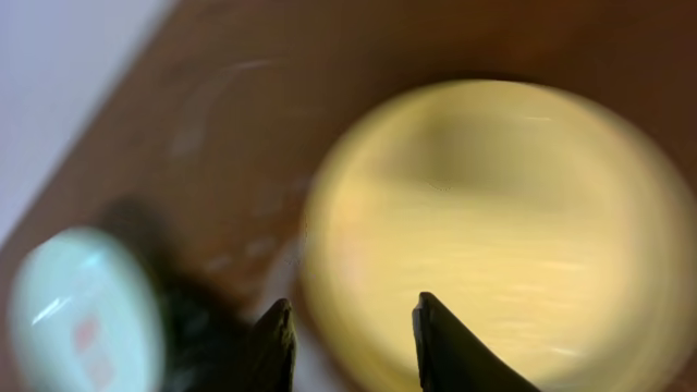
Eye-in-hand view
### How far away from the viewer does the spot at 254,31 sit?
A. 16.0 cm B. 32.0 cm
B. 32.0 cm

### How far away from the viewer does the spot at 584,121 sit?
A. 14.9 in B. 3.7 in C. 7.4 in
C. 7.4 in

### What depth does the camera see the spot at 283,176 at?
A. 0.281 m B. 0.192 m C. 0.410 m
A. 0.281 m

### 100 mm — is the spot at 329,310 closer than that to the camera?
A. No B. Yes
A. No

